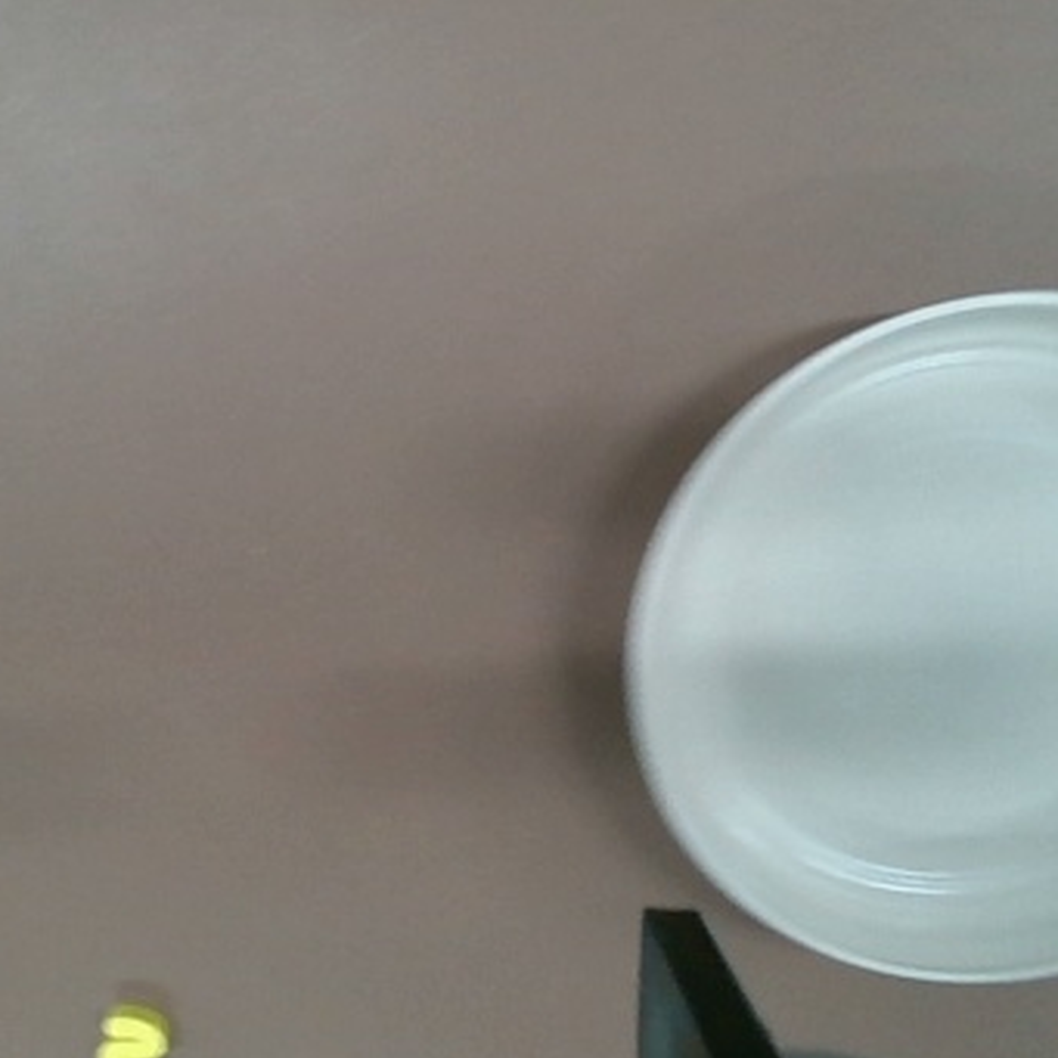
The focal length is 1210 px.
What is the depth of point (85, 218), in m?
0.347
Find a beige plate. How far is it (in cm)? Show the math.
Pixel: (997, 634)
Opposite edges: (992, 296), (992, 981)
Size in pixels = 981 − 296 = 685 px
Real size ≈ 20.0 cm
Depth = focal length × real size ÷ size in pixels = 1210 × 20.0 ÷ 685 = 35.3 cm
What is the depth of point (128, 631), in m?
0.372
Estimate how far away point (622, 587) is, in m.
0.357
